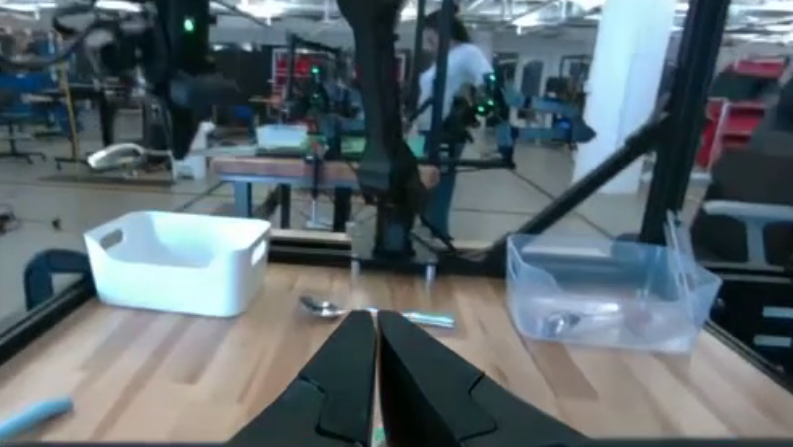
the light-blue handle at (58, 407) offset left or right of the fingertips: left 22.2 cm
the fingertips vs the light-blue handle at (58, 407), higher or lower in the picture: higher
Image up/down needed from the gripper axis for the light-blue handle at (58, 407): down
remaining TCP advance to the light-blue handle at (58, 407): 24.1 cm
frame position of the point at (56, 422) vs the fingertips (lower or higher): lower
